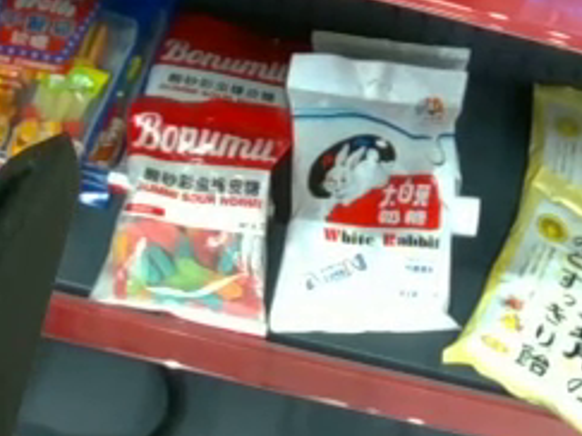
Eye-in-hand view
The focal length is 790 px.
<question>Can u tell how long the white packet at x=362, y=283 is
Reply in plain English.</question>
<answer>It's 21.4 cm long.</answer>
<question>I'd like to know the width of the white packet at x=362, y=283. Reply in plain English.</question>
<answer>Just about 12.1 cm.</answer>
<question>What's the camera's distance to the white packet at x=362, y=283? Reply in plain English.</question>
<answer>The camera is 58.2 cm from the white packet at x=362, y=283.</answer>
